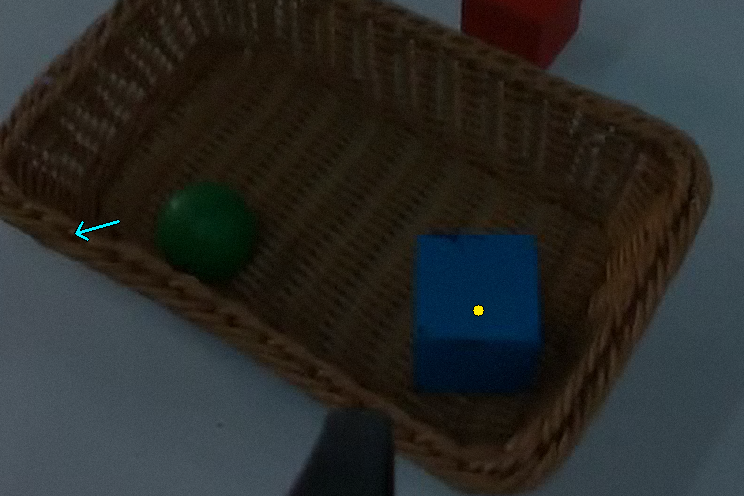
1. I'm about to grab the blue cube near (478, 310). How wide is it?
approx. 5.0 cm
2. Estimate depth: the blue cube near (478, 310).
approx. 45.7 cm
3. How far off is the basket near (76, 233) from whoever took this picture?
approx. 48.8 cm
